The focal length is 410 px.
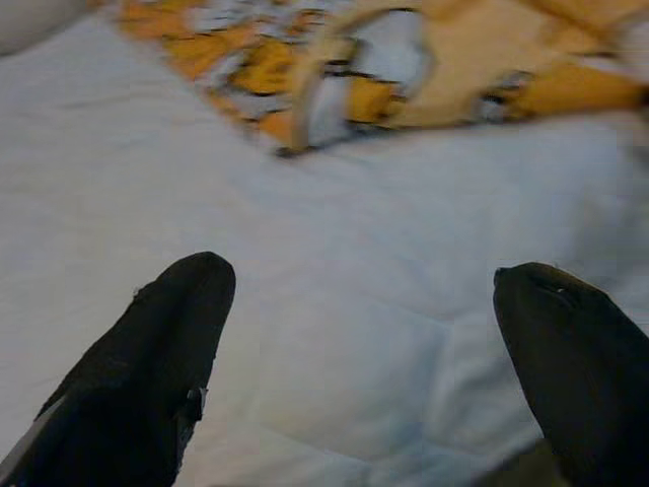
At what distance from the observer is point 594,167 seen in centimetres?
34.0

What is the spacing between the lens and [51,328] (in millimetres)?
365

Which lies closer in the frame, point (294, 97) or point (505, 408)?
point (505, 408)

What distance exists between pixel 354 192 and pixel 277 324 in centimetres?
13.9

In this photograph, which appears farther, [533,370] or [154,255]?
[154,255]

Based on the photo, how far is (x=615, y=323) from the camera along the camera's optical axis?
0.225 feet

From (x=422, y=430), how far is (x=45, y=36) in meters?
1.158

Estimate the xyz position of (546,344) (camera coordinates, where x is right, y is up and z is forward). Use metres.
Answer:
(0.042, -0.019, 0.078)

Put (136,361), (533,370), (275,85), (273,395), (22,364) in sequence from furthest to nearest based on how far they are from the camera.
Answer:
(275,85), (22,364), (273,395), (533,370), (136,361)

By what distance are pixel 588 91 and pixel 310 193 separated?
0.257m

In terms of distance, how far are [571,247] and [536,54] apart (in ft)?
0.615

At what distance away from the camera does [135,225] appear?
16.76 inches

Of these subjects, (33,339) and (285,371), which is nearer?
(285,371)

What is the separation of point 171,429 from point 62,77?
0.935 meters

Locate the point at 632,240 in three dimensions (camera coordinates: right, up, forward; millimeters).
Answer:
(250, 2, 335)

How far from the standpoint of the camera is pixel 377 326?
1.008 ft

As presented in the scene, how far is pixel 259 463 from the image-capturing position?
277mm

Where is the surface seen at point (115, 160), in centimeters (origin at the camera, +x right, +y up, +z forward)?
(-27.0, 10.4, 51.9)

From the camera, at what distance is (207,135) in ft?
1.627

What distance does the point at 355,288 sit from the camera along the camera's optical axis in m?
0.323

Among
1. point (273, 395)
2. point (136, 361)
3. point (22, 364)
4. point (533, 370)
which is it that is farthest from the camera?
point (22, 364)

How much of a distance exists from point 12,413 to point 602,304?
1.322 feet

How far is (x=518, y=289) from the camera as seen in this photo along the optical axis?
3.58 inches
